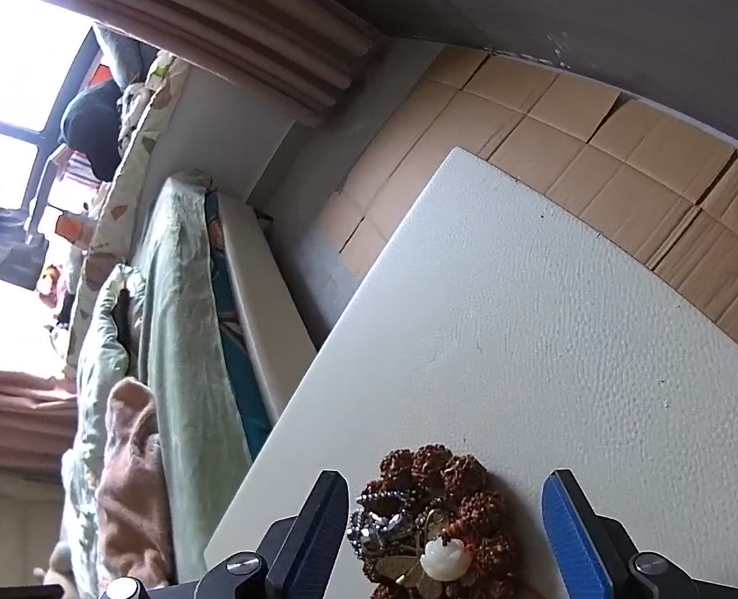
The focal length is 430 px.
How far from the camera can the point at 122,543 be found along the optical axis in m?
0.473

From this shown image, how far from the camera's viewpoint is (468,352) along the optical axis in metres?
0.189

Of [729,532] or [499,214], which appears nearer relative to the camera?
[729,532]

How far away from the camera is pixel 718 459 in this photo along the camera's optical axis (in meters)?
0.093

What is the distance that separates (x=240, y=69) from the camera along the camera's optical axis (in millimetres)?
1241

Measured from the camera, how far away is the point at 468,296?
0.197 meters

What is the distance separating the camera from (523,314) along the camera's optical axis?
171 mm

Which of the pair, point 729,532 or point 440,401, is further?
point 440,401

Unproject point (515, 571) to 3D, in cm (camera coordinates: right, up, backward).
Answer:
(5.5, -10.5, -13.6)

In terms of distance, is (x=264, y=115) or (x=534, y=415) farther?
(x=264, y=115)

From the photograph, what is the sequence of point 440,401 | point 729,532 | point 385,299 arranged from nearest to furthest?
point 729,532
point 440,401
point 385,299

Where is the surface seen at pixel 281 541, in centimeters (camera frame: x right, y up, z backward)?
(-2.1, -5.3, -8.5)

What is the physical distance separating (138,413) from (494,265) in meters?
0.667

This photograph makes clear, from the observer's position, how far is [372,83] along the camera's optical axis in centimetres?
139.1

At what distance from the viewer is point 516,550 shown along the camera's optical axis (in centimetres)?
13.5

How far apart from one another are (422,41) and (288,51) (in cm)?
43.5

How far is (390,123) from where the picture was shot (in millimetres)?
1208

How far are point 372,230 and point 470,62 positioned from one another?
532mm

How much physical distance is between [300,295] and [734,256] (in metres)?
1.096

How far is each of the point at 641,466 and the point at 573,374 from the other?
0.142 feet

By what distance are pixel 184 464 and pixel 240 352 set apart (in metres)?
0.314

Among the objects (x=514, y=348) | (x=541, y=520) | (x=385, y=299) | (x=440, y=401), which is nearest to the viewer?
(x=541, y=520)

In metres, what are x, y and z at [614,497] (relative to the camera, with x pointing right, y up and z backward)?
(0.082, -0.066, -0.118)
